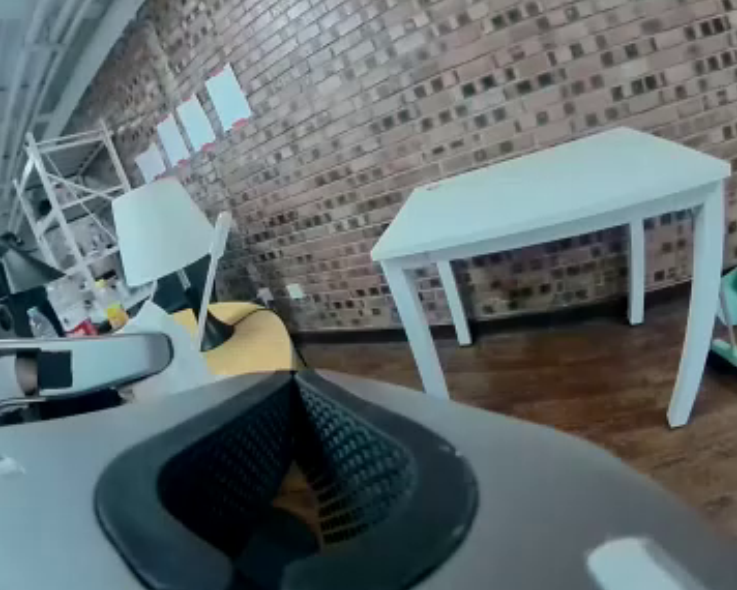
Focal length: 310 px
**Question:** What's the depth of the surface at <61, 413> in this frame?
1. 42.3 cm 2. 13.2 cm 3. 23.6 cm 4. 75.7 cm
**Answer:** 2. 13.2 cm

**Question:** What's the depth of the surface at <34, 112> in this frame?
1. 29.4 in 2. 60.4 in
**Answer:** 2. 60.4 in

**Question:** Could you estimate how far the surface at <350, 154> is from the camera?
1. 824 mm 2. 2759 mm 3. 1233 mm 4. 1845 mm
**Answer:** 3. 1233 mm

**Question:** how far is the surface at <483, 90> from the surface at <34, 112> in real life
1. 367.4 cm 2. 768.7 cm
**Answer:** 1. 367.4 cm

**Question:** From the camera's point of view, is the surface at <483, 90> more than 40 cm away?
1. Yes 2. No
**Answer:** 1. Yes

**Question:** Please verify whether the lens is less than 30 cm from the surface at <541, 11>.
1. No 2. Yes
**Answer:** 1. No

